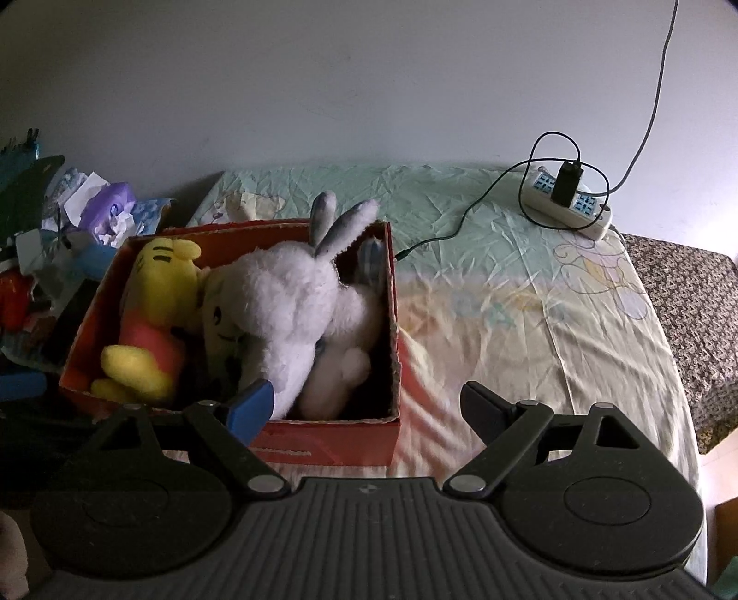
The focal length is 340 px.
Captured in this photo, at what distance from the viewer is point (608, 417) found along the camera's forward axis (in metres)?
0.073

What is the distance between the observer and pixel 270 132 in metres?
0.561

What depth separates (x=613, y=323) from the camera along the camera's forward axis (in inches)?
14.72

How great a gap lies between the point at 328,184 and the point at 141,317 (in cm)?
40.5

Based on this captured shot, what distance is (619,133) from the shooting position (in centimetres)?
48.8

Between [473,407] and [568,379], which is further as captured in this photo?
[568,379]

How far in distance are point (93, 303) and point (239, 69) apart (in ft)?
1.484

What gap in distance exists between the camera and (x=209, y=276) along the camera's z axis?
30.3 centimetres

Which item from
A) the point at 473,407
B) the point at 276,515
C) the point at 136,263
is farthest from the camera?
the point at 136,263

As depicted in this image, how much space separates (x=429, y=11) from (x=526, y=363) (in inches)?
20.37

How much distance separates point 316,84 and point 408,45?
0.545 ft

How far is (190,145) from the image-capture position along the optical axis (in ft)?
1.876

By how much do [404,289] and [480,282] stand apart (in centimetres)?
9.9

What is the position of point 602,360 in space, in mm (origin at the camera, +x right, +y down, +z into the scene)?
(278, 73, 342)

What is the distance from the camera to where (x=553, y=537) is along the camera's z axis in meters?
0.039

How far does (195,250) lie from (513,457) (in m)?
0.303

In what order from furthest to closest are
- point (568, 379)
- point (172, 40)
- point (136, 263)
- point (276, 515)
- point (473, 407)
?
point (172, 40)
point (568, 379)
point (136, 263)
point (473, 407)
point (276, 515)

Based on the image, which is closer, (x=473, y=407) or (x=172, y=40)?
(x=473, y=407)

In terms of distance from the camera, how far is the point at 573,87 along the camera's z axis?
0.441m

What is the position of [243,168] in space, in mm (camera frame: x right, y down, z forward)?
(-250, -259, 613)

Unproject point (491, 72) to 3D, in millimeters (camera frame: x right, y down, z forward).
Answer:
(199, -375, 453)

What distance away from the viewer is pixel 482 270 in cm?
43.2

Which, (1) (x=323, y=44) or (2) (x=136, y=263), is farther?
(1) (x=323, y=44)
